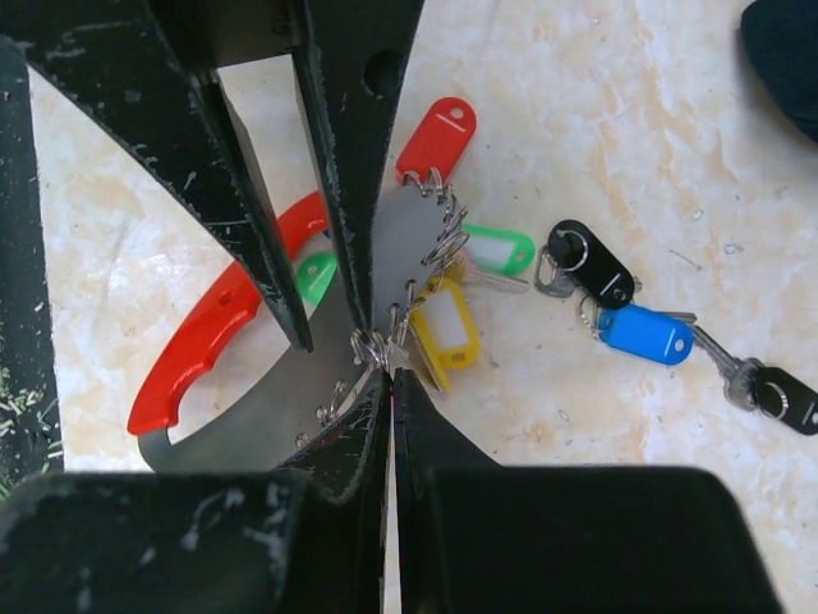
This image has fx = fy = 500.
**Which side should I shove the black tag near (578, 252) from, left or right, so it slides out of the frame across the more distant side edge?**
right

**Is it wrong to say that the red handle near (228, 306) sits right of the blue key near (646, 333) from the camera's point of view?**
yes

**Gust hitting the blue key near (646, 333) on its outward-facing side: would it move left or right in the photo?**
left

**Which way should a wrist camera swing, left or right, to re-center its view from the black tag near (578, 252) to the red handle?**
left

